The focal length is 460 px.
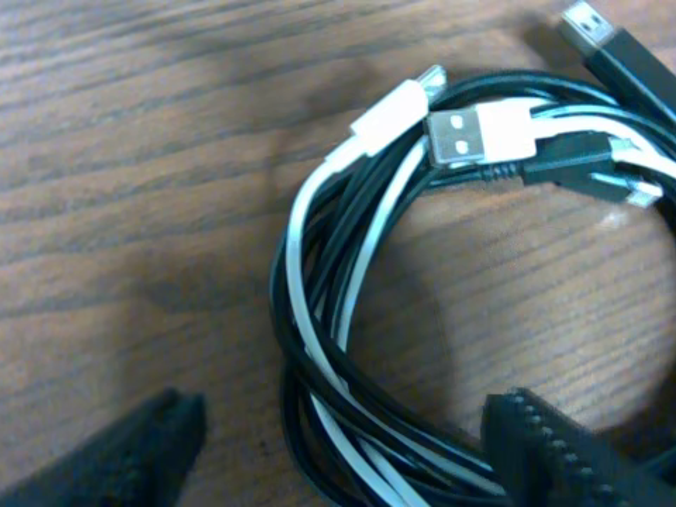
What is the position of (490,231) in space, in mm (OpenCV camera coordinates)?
(43, -6, 127)

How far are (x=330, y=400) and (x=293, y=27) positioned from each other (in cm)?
11.0

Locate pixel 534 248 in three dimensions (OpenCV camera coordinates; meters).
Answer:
(0.055, -0.001, 0.126)

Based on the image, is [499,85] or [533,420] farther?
[499,85]

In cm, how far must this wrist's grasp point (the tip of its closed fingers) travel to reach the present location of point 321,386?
0.9

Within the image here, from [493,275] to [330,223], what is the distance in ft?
0.155

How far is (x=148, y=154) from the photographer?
0.425 feet

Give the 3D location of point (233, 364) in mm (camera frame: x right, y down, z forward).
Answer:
(-27, 28, 117)

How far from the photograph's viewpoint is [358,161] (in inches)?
4.64

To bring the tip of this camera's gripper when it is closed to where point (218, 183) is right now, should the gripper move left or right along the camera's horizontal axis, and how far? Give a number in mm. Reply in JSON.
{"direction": "left", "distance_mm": 34}

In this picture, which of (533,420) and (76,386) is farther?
(76,386)

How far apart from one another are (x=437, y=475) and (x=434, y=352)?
1.15 inches

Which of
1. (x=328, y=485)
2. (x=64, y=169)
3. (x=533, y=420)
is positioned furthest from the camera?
(x=64, y=169)

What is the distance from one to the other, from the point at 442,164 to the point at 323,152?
3.8 cm

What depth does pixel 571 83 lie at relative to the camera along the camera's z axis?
118mm

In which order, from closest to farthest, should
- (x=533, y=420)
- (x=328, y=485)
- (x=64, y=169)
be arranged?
(x=533, y=420) → (x=328, y=485) → (x=64, y=169)

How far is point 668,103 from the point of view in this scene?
0.366ft

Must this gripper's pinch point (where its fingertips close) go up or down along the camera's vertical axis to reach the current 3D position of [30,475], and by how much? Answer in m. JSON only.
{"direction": "down", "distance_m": 0.020}

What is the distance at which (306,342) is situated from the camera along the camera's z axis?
10.2cm

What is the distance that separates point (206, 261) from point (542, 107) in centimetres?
9.6

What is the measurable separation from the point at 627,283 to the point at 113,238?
0.141 meters

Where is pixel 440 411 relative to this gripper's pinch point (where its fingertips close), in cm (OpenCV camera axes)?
(2.5, 0.7, 2.1)

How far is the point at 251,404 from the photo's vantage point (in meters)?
0.115

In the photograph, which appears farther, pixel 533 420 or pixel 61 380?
pixel 61 380

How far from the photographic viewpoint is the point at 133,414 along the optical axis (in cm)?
7.9

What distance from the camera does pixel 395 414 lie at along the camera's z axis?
4.17 inches

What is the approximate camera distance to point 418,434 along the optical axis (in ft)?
0.347
